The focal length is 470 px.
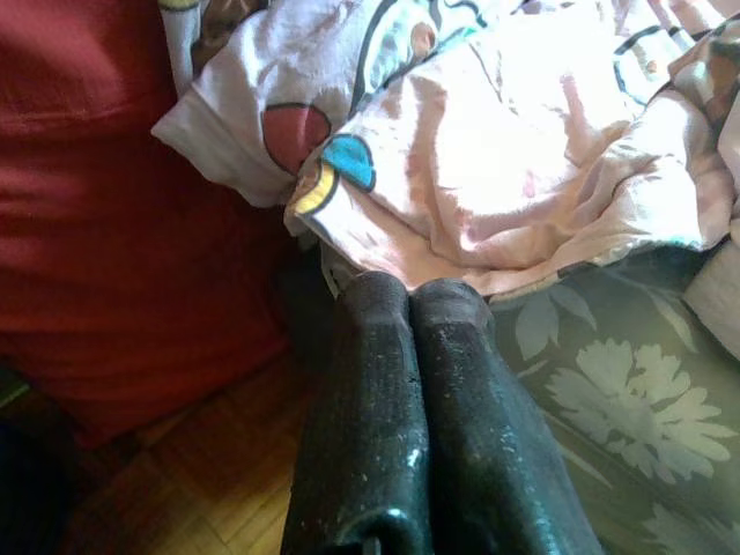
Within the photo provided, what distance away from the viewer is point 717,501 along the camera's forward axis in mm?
297

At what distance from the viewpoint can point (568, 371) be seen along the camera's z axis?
33.1 cm

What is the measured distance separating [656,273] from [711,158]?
0.085 m

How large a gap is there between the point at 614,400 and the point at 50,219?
1.550ft

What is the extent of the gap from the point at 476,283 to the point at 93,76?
1.057 feet

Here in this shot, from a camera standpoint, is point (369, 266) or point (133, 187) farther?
point (133, 187)

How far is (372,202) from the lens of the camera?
0.351 m

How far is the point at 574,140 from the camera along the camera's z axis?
40.0 cm

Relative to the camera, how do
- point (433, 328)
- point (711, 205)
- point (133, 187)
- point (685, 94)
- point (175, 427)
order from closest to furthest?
point (433, 328) → point (711, 205) → point (685, 94) → point (133, 187) → point (175, 427)

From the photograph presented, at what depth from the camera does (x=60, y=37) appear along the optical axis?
319 millimetres

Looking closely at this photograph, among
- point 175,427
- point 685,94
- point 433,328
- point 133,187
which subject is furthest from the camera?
point 175,427

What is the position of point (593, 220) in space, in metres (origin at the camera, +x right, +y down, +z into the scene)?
(0.141, -0.039, 0.293)

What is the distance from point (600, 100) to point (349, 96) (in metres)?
0.238

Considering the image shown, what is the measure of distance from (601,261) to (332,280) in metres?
0.345

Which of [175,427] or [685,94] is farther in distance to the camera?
[175,427]

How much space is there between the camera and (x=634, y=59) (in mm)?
488

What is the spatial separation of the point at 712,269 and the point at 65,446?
2.610 ft

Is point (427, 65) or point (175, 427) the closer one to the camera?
point (427, 65)

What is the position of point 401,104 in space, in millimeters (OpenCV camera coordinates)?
(24, -141, 369)

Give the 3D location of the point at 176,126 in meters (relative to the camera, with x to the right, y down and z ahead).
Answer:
(-0.154, -0.123, 0.366)

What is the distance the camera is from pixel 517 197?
1.140 ft

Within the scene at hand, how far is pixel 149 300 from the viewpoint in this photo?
0.541 m

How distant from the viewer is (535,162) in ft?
1.237
